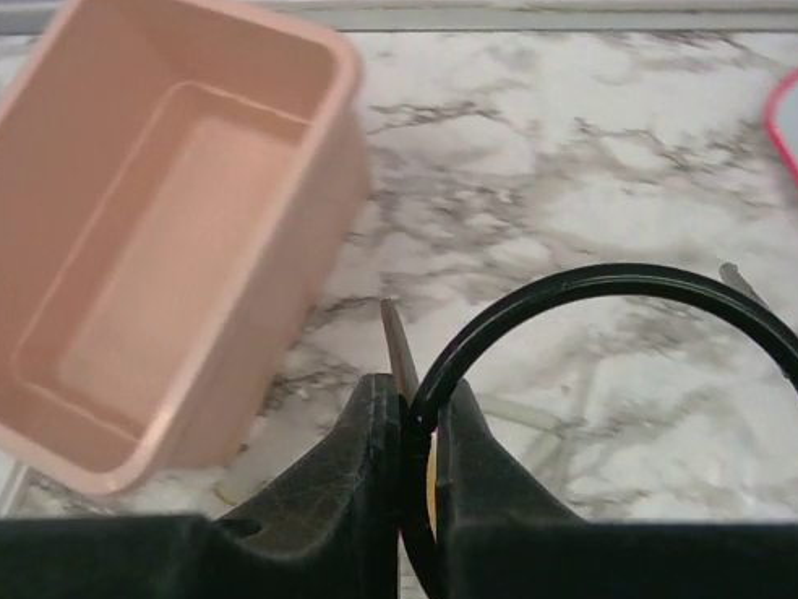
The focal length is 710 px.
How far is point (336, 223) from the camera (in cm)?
49.2
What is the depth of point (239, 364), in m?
0.428
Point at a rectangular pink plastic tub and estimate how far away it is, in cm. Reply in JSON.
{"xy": [83, 317], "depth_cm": 53.9}
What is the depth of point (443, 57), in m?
0.570
